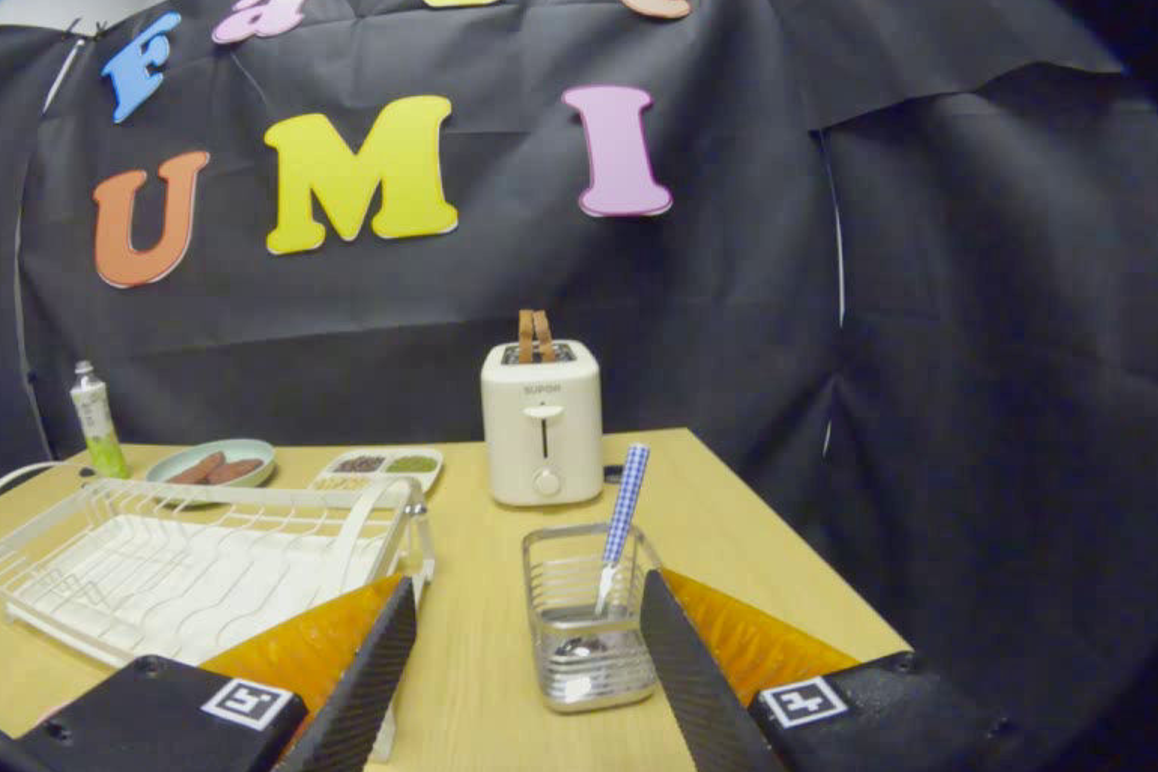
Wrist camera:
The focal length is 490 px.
Measured across, the white toaster located at (536, 393) comes to 12.3cm.
The white toaster located at (536, 393) sits 48.4cm from the camera.
